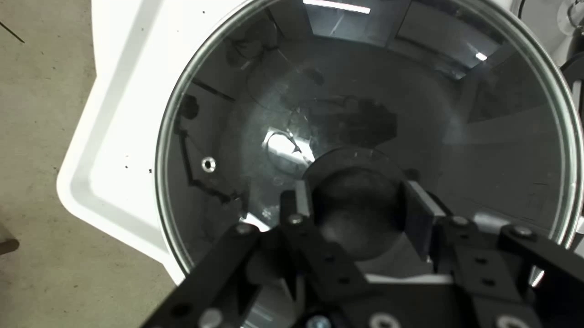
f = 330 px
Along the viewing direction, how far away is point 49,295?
approximately 1334 mm
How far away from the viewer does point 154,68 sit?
approximately 312 mm
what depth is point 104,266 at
approximately 1282 mm
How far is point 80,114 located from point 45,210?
approximately 409 mm
